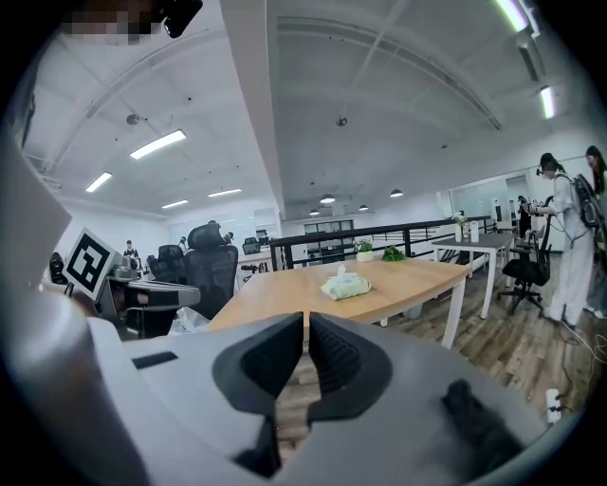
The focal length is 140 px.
Need to know if the pack at (344, 284) is further from the camera than point (239, 176). (Y/N) Answer: N.
Tell me which of point (243, 228) and point (314, 115) is more distant from the lens. Answer: point (243, 228)
How far is point (369, 173) from me, looking through this camera (metres)? Round it. Answer: 5.1
Distance from camera: which is greater, point (402, 140) or point (418, 292)? Answer: point (402, 140)
Point (405, 258) — depth (metres)? Round it. Answer: 0.9
Judging from the image, how far is point (402, 140) from the pack at (344, 284) (metres)? Round it. Answer: 4.8
How long would a straight line from point (243, 228) to point (369, 173) be (metres)? Round it. Answer: 5.4
